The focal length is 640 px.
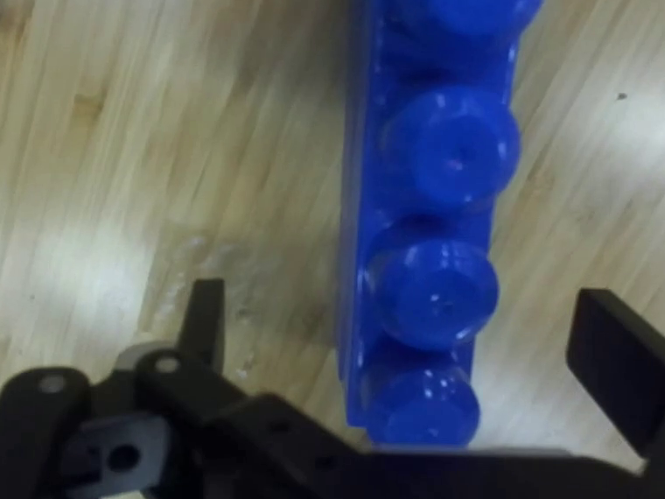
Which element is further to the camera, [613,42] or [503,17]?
[613,42]

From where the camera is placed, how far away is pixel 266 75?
0.554ft

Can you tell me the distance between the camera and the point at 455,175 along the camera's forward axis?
12.4 cm

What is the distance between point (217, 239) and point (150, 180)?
0.084ft

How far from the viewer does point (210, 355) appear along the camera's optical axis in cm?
12.5

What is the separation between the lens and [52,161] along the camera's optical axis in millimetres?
174

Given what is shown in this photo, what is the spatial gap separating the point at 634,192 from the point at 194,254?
128 mm

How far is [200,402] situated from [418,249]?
54 millimetres

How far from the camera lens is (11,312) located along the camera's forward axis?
0.191 meters

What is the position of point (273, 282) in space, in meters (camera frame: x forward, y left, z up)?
(0.193, 0.018, -0.010)

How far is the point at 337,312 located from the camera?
19.1cm

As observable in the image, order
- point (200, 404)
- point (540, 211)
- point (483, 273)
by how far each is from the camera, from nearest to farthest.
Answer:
point (200, 404)
point (483, 273)
point (540, 211)

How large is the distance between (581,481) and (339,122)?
0.110 metres

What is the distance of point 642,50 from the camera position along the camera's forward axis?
0.174 meters

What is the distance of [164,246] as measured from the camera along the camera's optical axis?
18.6 centimetres

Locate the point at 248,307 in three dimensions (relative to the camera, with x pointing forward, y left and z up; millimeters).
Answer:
(196, 26, -18)

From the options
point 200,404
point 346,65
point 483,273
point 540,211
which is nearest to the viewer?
point 200,404

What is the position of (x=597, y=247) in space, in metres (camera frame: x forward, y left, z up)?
(0.196, -0.078, 0.001)

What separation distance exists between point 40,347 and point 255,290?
7.0cm

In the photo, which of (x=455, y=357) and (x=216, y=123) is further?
(x=216, y=123)

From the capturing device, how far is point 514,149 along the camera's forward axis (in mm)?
124

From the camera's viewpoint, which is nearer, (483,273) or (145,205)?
(483,273)

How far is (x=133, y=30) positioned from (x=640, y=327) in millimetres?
139
